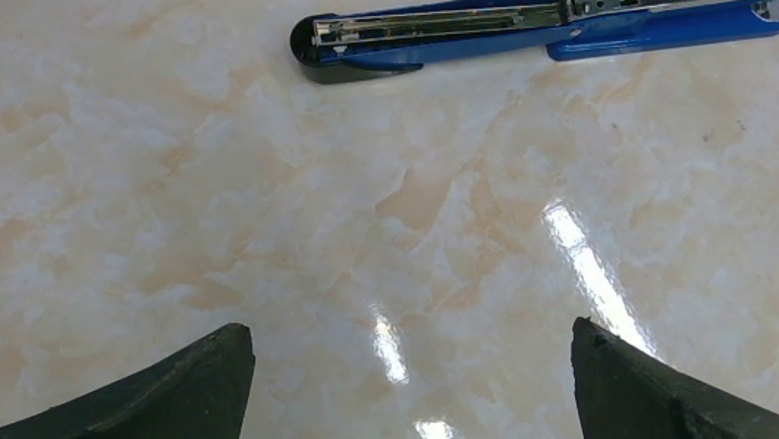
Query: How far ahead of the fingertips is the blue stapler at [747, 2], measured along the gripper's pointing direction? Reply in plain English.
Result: The gripper's remaining advance to be level with the blue stapler at [747, 2] is 23.2 centimetres.
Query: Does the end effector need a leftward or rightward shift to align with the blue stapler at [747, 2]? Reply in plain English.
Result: Relative to the end effector, the blue stapler at [747, 2] falls on the right.
